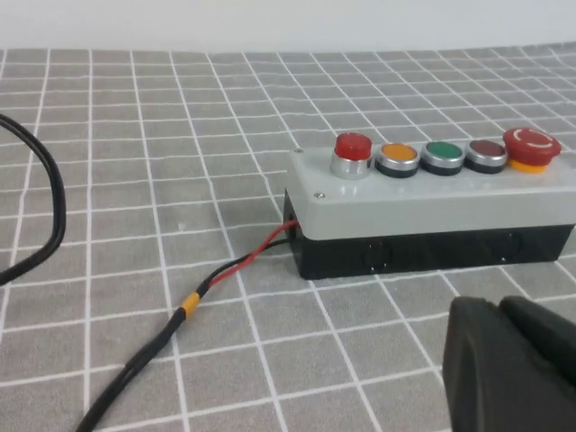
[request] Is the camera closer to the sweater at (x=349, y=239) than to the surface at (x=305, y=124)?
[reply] sweater not visible
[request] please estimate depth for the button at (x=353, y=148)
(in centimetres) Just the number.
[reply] 35.3
